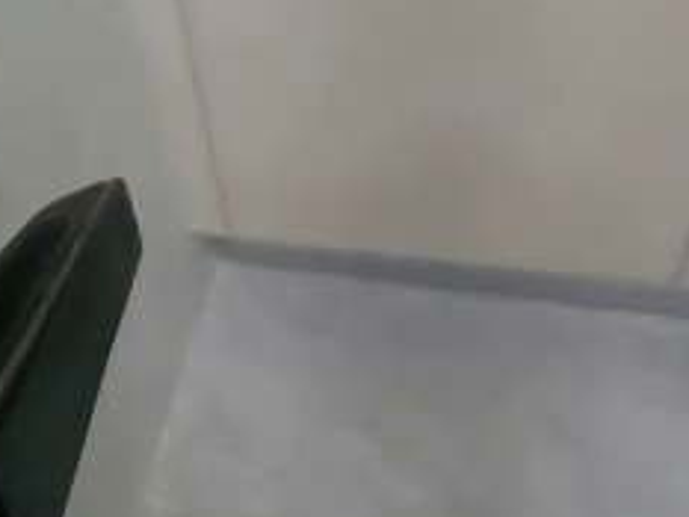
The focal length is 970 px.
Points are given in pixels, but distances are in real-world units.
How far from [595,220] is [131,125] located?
35.9cm

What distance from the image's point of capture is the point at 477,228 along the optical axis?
784 mm

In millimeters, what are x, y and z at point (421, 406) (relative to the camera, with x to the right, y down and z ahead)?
(70, 132, 869)

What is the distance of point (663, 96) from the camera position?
25.24 inches

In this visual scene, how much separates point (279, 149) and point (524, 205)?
19.6 cm

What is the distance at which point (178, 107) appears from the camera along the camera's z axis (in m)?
0.736

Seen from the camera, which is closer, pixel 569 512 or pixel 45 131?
pixel 45 131

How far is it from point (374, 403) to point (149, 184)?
28.6 cm

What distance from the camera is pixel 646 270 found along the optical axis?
0.792 metres

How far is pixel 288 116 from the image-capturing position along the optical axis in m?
0.720

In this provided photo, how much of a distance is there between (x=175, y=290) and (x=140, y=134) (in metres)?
0.167

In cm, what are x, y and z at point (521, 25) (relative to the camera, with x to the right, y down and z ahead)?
(11.5, -15.2, 61.8)

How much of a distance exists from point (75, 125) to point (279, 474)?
0.359m

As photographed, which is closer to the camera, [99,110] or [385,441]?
[99,110]

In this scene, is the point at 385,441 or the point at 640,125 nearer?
the point at 640,125

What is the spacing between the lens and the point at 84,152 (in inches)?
25.08

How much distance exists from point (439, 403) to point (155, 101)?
0.363m

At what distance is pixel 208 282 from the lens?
917 millimetres

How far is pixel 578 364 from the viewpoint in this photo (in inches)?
35.01

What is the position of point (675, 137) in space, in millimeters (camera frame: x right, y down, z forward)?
(235, -86, 669)

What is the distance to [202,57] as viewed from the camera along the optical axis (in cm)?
69.0
